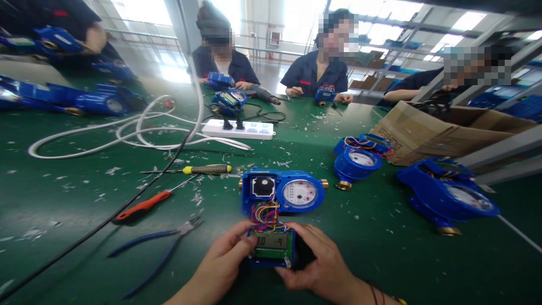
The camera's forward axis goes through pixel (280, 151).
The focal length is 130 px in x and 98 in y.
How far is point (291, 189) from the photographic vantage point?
23.6cm

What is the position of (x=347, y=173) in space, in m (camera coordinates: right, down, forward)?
(0.173, 0.076, 0.336)

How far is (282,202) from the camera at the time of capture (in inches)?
8.80

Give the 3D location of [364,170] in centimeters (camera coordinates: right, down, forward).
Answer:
(18.6, 5.6, 29.0)

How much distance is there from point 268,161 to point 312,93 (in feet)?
3.095

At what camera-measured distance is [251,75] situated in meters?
1.023

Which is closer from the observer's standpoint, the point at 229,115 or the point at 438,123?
the point at 438,123

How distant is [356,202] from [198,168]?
39.5cm

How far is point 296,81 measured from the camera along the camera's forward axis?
94.1 centimetres

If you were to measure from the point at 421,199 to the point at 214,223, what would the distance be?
0.435 meters

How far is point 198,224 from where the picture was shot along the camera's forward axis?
239 millimetres

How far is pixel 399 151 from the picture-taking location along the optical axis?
418mm

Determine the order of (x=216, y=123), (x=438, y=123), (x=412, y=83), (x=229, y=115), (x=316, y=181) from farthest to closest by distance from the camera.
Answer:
(x=412, y=83)
(x=229, y=115)
(x=216, y=123)
(x=438, y=123)
(x=316, y=181)

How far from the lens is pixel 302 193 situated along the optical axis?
0.774 feet

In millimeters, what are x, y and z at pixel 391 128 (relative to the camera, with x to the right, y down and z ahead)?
(384, -108, 453)

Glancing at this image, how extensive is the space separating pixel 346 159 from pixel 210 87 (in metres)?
0.939

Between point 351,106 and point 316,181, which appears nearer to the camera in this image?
point 316,181

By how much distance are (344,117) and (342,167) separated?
0.521m

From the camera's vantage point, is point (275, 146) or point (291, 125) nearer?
point (275, 146)

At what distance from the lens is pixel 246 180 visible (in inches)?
9.06

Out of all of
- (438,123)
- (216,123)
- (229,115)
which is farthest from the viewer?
(229,115)

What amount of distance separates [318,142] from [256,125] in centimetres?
24.8

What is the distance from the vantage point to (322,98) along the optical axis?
29.38 inches
